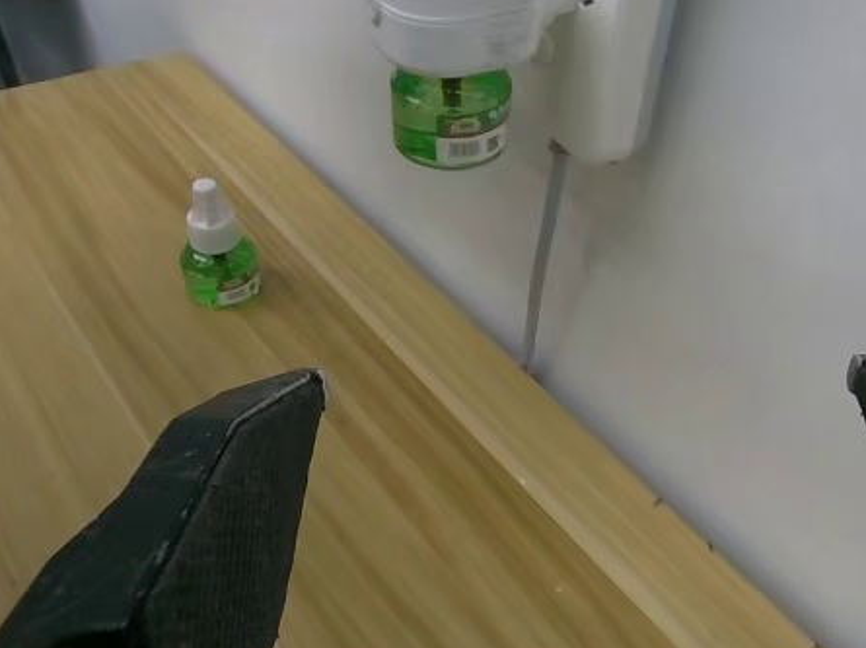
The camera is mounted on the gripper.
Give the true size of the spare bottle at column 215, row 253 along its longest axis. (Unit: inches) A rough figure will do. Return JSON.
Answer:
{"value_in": 3}
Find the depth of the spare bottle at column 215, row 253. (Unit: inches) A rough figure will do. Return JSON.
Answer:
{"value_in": 18}
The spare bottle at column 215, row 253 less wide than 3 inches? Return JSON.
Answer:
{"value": true}
